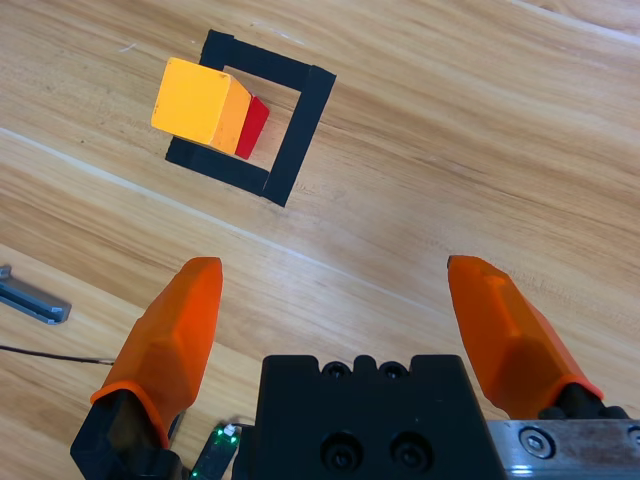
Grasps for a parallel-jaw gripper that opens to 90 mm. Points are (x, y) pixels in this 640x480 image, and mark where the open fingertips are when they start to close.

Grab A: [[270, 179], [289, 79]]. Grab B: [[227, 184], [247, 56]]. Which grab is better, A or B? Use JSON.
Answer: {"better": "B", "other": "misses"}

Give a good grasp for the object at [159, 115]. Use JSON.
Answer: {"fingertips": [[193, 166], [230, 61]]}

